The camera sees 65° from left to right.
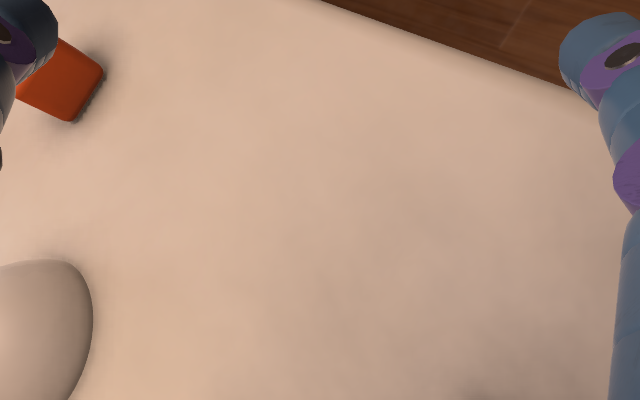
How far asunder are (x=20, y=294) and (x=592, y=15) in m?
1.10

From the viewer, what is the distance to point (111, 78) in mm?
405

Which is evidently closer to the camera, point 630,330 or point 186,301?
point 630,330

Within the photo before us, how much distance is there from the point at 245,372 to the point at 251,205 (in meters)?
0.10

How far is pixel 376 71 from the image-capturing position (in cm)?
28.7

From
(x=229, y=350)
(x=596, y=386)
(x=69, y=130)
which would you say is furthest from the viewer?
(x=69, y=130)

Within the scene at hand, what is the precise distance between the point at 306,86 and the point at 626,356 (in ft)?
0.87

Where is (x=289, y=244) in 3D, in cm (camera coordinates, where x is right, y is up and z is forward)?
(-1.7, -2.5, 28.0)

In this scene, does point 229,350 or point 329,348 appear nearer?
point 329,348

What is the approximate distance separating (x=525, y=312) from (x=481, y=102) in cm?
10.5

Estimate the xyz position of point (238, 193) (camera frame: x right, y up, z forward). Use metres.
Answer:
(-0.050, 0.004, 0.308)

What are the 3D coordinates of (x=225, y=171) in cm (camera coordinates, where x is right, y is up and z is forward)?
(-6.0, 1.8, 31.8)

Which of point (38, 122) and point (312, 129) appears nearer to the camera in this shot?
point (312, 129)

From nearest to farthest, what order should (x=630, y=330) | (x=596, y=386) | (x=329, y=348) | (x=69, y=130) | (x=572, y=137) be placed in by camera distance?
(x=630, y=330)
(x=596, y=386)
(x=572, y=137)
(x=329, y=348)
(x=69, y=130)

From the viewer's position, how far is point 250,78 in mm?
332

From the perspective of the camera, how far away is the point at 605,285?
20.4 cm

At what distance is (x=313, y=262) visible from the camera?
0.27 m

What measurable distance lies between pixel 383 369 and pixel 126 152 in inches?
9.73

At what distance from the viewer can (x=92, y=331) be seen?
13.04 inches

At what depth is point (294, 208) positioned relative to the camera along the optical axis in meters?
0.28

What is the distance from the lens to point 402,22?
3.991 ft

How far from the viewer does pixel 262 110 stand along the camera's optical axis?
12.55 inches

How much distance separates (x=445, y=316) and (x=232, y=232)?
5.36 inches
